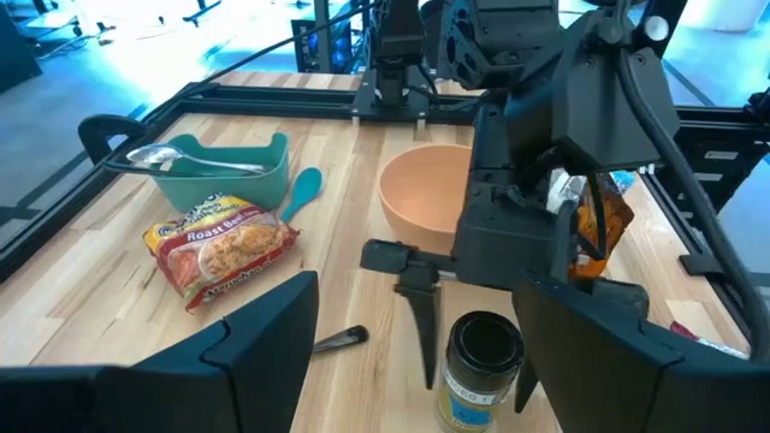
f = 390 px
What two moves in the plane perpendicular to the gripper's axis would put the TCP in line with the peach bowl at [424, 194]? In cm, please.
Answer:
3.1 cm to the right; 7.2 cm down
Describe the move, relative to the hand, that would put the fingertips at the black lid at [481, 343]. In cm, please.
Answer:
4.5 cm to the right; 9.2 cm down; 9.5 cm forward
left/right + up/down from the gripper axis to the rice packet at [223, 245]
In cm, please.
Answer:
16.9 cm to the left; 9.5 cm down
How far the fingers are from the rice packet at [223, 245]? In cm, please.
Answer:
approx. 31.2 cm
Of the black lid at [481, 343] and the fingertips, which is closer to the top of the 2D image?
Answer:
the fingertips
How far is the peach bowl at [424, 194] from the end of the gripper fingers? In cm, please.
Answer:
approx. 35.2 cm
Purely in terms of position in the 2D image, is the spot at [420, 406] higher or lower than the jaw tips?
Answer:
lower
